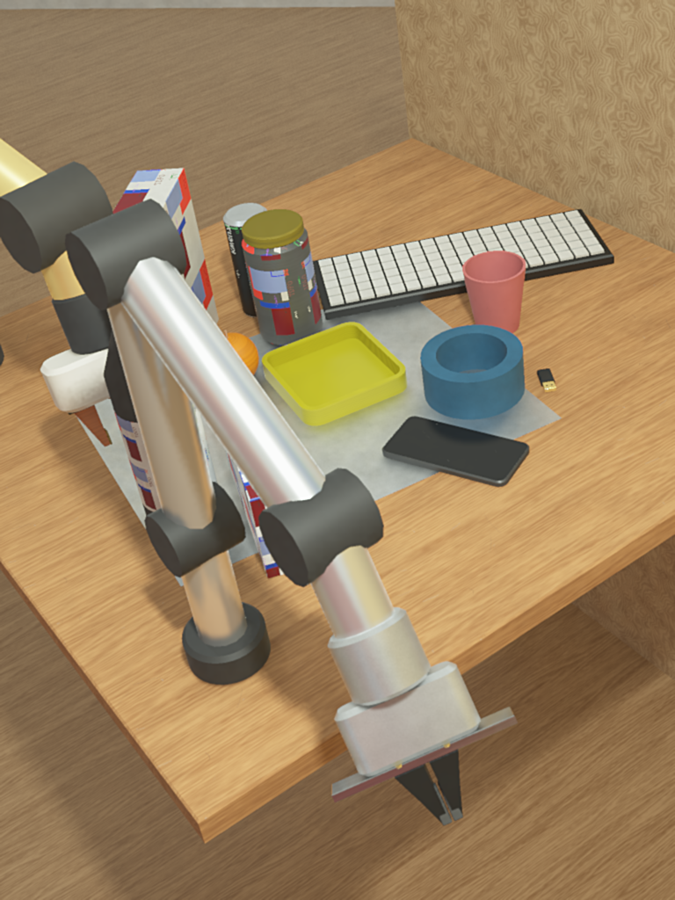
> If I drew a straight line from the cup located at (496, 295) to the spot at (474, 544), how long would it be? Roughly is fine.
approximately 0.3 metres
> If I drew a straight line from the jar located at (281, 276) to the USB stick located at (547, 380), how long would it be? Roughly is fine.
approximately 0.3 metres
> If I drew a straight line from the spot at (263, 557) to the spot at (26, 185), how long would it be? Roughly is fine.
approximately 0.4 metres
> If I drew a straight line from the spot at (226, 473) to the spot at (235, 414), how long would it be? Roughly is fine.
approximately 0.5 metres
